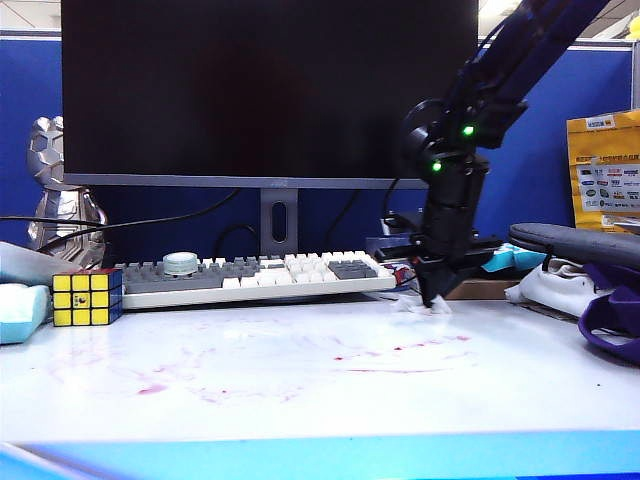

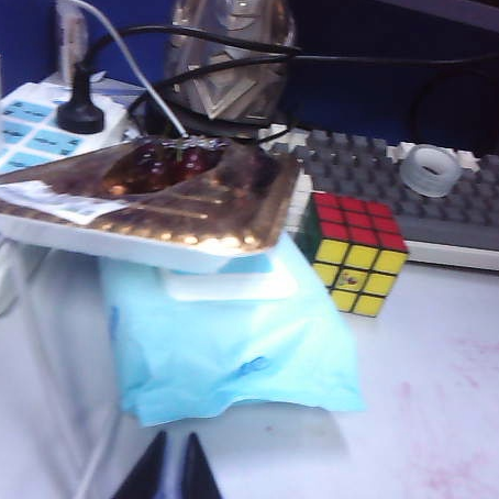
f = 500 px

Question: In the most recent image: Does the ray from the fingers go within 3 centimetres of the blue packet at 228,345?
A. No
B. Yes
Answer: A. No

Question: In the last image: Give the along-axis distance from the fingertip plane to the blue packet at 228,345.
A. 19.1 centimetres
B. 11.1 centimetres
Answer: B. 11.1 centimetres

